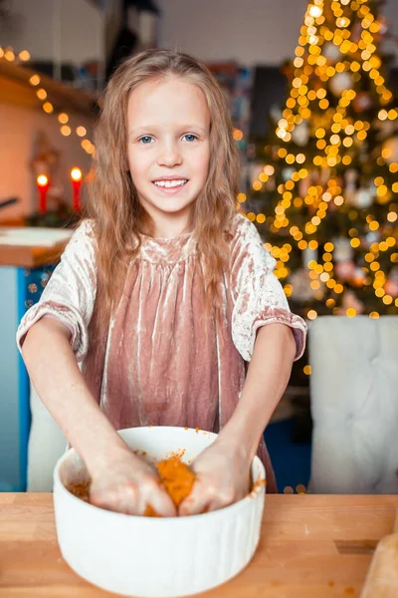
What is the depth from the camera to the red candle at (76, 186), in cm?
227.3
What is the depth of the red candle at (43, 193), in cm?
263.6
